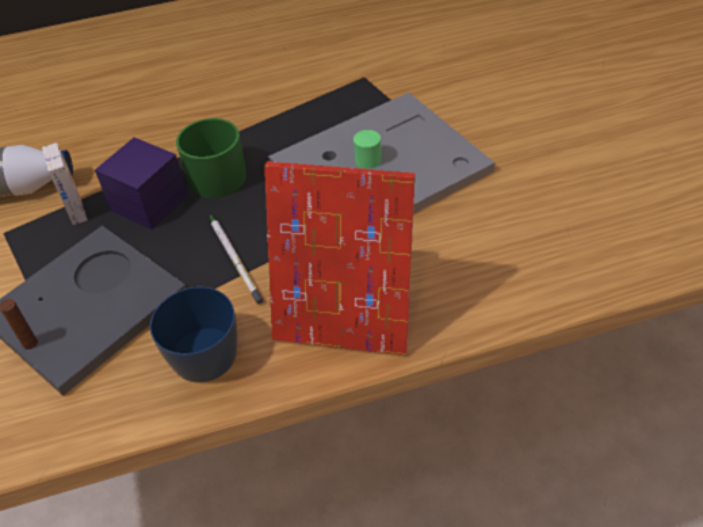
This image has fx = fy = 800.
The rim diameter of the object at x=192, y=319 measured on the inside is 71 mm.
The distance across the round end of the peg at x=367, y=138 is 29 mm.
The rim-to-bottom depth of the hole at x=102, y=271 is 5 mm.
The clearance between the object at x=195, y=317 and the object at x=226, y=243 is 38 mm.
